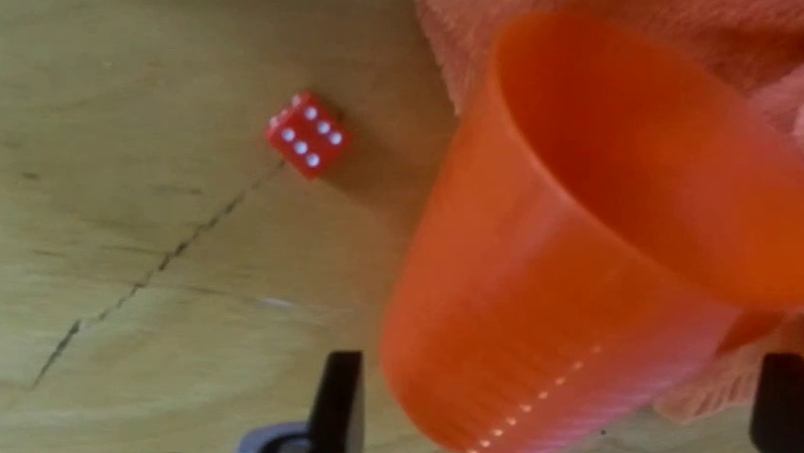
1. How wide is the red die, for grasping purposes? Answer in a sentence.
The real width of the red die is roughly 1.7 cm.
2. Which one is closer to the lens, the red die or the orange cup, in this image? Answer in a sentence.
Of the red die and the orange cup, nearest the camera position is the orange cup.
